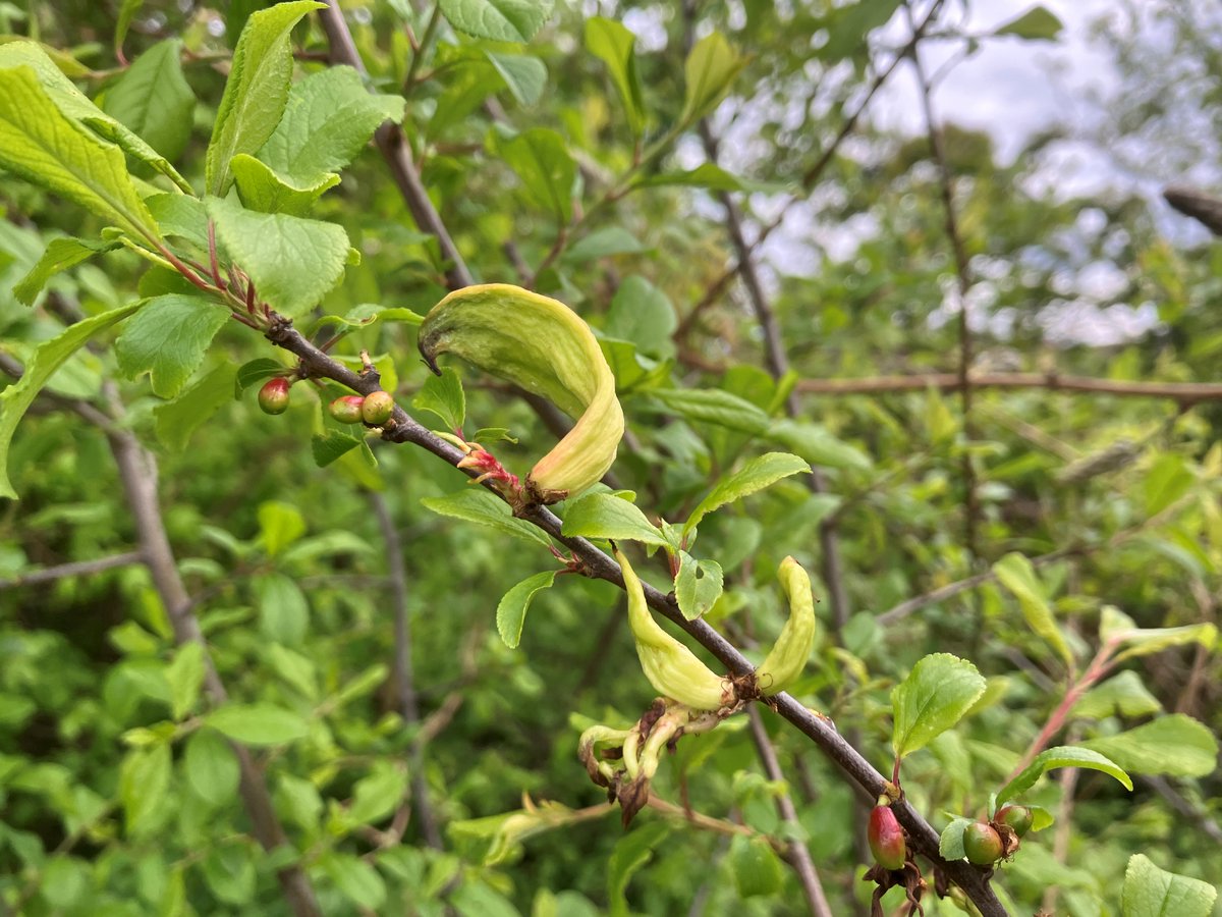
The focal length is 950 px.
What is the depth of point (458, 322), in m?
0.13
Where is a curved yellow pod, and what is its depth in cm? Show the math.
Position in the image: (539, 369)
Edges: (465, 288), (610, 465)
Size in the image = sqrt((610 - 465)**2 + (465 - 288)**2) = 229 px
True size ~ 3.0 cm
Distance from the camera = focal length * true size / size in the image = 950 * 3.0 / 229 = 12.4 cm
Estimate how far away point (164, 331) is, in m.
0.12
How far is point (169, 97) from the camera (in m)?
0.16
